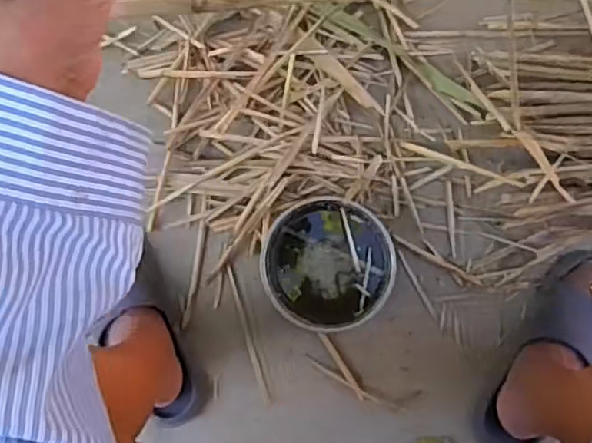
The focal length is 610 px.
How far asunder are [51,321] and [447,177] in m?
0.611

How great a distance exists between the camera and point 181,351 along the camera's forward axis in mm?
828

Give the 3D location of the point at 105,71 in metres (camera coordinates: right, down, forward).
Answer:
(-0.276, -0.219, 0.856)

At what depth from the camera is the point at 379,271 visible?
792 millimetres

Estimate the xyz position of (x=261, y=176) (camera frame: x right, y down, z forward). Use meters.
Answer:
(-0.046, -0.063, 0.818)

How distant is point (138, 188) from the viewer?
1.165 feet

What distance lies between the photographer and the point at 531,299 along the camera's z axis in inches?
32.17

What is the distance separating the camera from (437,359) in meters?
0.822

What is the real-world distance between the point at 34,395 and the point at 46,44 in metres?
0.172

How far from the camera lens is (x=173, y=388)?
31.07 inches

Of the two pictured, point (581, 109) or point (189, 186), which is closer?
point (581, 109)

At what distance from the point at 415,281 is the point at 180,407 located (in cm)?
34.8

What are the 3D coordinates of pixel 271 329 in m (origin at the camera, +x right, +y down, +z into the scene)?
(-0.033, 0.139, 0.830)

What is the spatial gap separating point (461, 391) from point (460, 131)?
0.339 m

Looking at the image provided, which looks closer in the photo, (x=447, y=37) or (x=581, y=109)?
(x=581, y=109)

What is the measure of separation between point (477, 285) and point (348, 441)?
0.856 feet

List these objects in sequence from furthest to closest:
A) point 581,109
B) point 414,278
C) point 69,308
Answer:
point 414,278, point 581,109, point 69,308

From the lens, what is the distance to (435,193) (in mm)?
822

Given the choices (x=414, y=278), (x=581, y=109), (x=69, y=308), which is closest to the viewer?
(x=69, y=308)

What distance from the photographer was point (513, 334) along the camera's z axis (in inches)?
31.34

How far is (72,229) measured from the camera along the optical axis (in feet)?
1.027

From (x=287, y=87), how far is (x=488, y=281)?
370 mm
